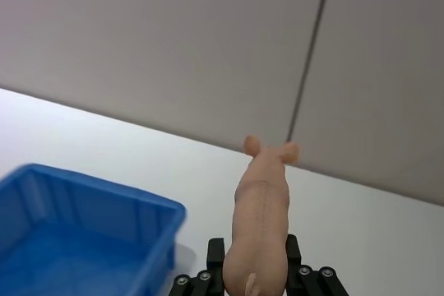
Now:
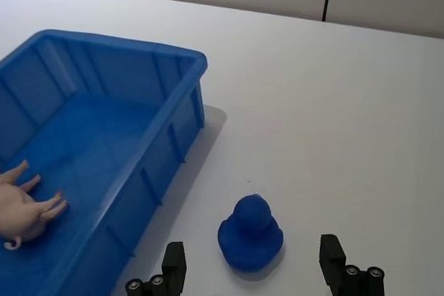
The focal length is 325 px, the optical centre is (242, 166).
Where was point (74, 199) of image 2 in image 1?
out of view
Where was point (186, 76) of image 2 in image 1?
[167, 229]
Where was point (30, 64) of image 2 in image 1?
[7, 196]
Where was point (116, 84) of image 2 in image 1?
[90, 217]
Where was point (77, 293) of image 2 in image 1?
out of view
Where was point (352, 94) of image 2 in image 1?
[309, 240]
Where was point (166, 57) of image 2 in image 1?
[148, 204]
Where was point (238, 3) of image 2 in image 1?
[210, 139]
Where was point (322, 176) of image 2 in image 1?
out of view
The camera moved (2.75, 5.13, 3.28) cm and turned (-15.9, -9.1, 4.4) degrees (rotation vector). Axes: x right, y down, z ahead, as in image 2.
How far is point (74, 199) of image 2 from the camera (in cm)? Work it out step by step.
Match in image 1: out of view, so can't triangulate
Estimated depth ≈ 27.9 cm
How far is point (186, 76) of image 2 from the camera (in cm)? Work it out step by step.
Match in image 1: (167, 229)
Lens distortion: small
Without the rotation = (167, 229) rotated by (15.9, 9.1, -4.4) degrees = (222, 141)
Parallax in y = 141 - 76 = 65 px
Pixels from centre = 141 - 166 = -25 px
Depth = (focal length · move down - pixels from centre · move ahead) / parallax = (325 · 5.13 - (-25) · 3.28) / 65 = (1667.25 - (-82)) / 65 = 1749.25 / 65 = 26.9 cm
